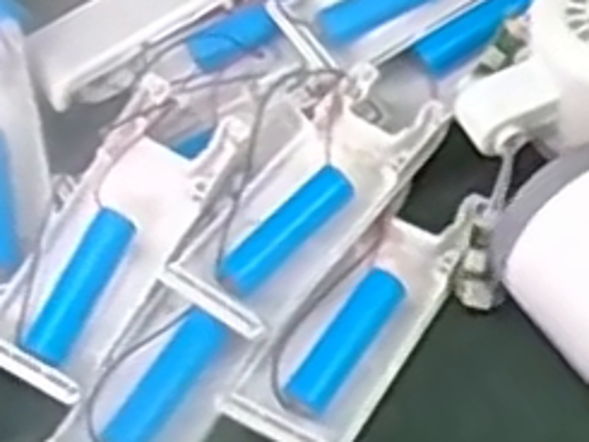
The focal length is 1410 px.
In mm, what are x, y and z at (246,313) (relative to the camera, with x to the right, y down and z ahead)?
(-14, 28, 423)

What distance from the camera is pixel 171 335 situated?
0.429 m

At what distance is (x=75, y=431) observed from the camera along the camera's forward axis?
1.369 ft

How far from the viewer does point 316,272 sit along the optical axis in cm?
43.2

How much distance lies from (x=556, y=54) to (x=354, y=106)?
0.070 m

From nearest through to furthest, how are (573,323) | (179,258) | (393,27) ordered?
(573,323), (179,258), (393,27)

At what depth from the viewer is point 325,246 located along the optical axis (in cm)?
43.5

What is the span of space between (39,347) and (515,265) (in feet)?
0.481

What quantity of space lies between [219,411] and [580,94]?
147mm

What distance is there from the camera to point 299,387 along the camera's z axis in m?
0.416

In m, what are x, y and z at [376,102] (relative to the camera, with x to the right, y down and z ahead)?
(0.028, -0.041, 0.480)

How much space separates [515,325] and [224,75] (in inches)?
5.35

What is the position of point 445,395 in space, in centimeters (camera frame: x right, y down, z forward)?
(4.6, 5.2, 42.6)

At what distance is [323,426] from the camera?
41.4 centimetres

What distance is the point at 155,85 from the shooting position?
45.6 centimetres

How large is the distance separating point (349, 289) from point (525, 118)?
7.7 cm

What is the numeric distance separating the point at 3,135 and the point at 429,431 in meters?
0.173

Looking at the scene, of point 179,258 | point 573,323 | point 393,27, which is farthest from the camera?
point 393,27

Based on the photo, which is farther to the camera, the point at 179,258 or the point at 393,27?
the point at 393,27

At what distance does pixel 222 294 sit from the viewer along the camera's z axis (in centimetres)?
42.6

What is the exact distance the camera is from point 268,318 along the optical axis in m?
0.422
